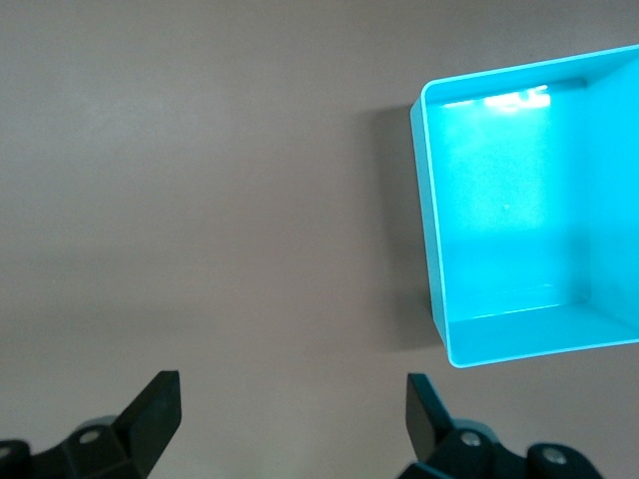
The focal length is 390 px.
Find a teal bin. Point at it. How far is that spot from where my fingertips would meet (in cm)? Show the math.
Where the fingertips would meet: pixel (296, 381), depth ≈ 16.4 cm
Teal bin: pixel (526, 149), depth ≈ 49.6 cm
Ahead = object depth - fingertip depth = 49.6 - 16.4 = 33.2 cm
Right of the fingertips ≈ 27.6 cm
Down from the fingertips ≈ -17.9 cm
Straight-line distance = sqrt(ahead^2 + right^2 + down^2) = sqrt(33.2^2 + 27.6^2 + (-17.9)^2) = 46.7 cm
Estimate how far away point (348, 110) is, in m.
0.490
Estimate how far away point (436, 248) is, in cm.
43.4
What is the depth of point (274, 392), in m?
0.570
